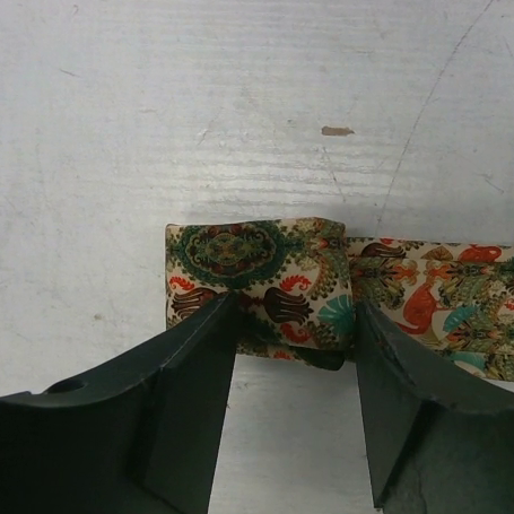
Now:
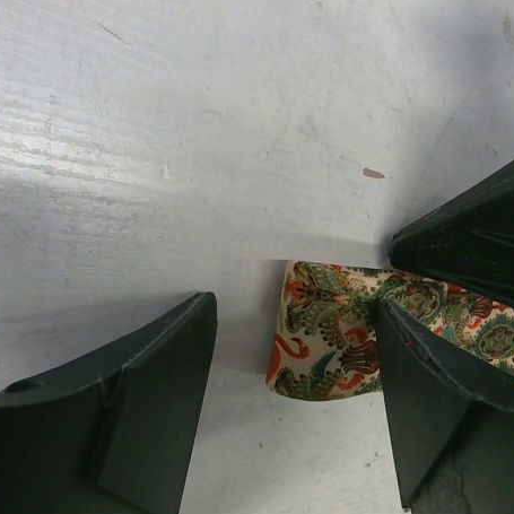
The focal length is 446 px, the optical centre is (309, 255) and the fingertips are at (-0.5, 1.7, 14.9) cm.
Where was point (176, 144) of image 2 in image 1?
[122, 144]
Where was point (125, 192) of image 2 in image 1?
[89, 188]
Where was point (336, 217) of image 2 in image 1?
[290, 185]
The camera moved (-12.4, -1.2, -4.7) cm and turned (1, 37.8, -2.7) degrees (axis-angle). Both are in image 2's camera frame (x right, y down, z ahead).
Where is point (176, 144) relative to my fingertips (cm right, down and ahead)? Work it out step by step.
Match in image 1: (122, 144)
Lens distortion: small
With the camera's turn undone = (122, 144) rotated by (-1, -37.8, 2.7) degrees = (-461, 34)
Disparity in x = -461 - 176 = -637 px
Pixels from centre = -461 - 309 = -770 px
Depth = (focal length × move right - pixels from centre × move ahead) / disparity = (446 × (-12.4) - (-770) × (-4.7)) / (-637) = (-5530.4 - 3619) / (-637) = -9149.4 / (-637) = 14.4 cm
Right of the camera = (x - centre x) × depth / focal length = (176 - 309) × 14.4 / 446 = -4.3 cm
Down from the camera = (y - centre y) × depth / focal length = (144 - 255) × 14.4 / 446 = -3.6 cm
Offset = (right, down, depth) - fingertips = (-4.3, -3.6, 14.4) - (-0.5, 1.7, 14.9) = (-3.8, -5.3, -0.5) cm
Between the fingers? no
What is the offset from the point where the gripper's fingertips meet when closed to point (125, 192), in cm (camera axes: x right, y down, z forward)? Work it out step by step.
Match in image 1: (89, 188)
Lens distortion: small
With the camera's turn undone = (89, 188) rotated by (-1, -37.8, 2.7) degrees = (-593, 98)
Disparity in x = -593 - 125 = -718 px
Pixels from centre = -593 - 309 = -902 px
Depth = (focal length × move right - pixels from centre × move ahead) / disparity = (446 × (-12.4) - (-902) × (-4.7)) / (-718) = (-5530.4 - 4239.4) / (-718) = -9769.8 / (-718) = 13.6 cm
Right of the camera = (x - centre x) × depth / focal length = (125 - 309) × 13.6 / 446 = -5.6 cm
Down from the camera = (y - centre y) × depth / focal length = (192 - 255) × 13.6 / 446 = -1.9 cm
Offset = (right, down, depth) - fingertips = (-5.6, -1.9, 13.6) - (-0.5, 1.7, 14.9) = (-5.1, -3.6, -1.3) cm
Between the fingers? no
